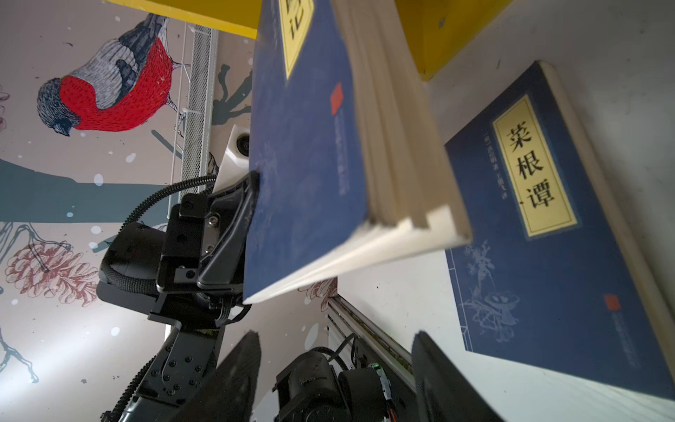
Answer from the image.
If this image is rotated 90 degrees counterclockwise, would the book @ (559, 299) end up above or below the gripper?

above

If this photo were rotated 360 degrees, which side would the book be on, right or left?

right

